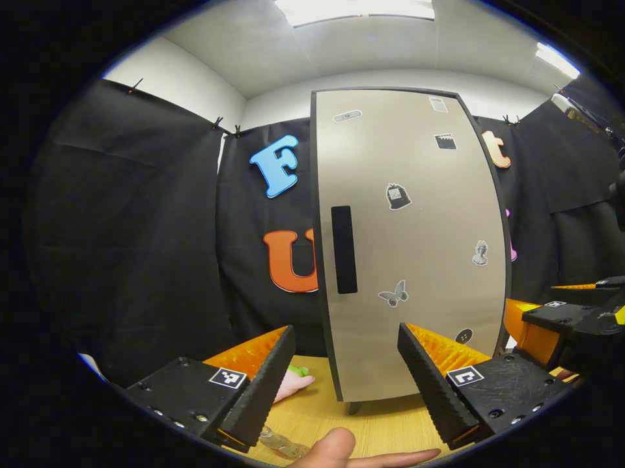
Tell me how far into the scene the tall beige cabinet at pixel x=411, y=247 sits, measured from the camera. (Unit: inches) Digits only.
11.9
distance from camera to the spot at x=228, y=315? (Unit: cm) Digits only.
81.8
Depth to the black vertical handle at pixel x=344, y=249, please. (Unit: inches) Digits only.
12.6
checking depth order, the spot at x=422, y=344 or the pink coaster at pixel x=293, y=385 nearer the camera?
spot at x=422, y=344
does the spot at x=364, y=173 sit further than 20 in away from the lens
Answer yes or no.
No.
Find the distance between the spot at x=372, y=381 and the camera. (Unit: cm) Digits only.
28.9
